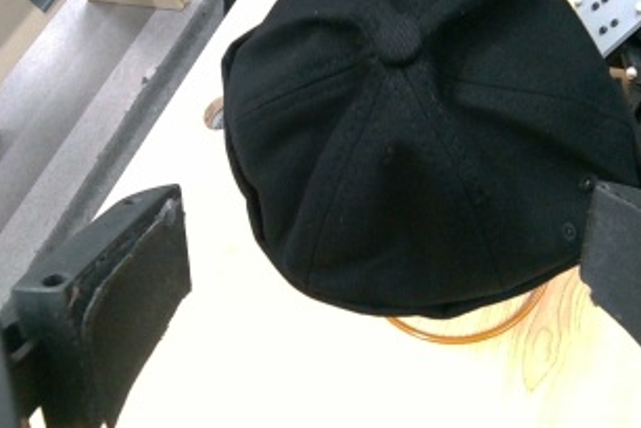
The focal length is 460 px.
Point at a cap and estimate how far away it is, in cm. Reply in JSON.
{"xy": [429, 124], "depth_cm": 15.7}
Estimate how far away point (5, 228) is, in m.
1.45
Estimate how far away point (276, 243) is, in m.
0.21
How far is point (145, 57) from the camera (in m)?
1.61
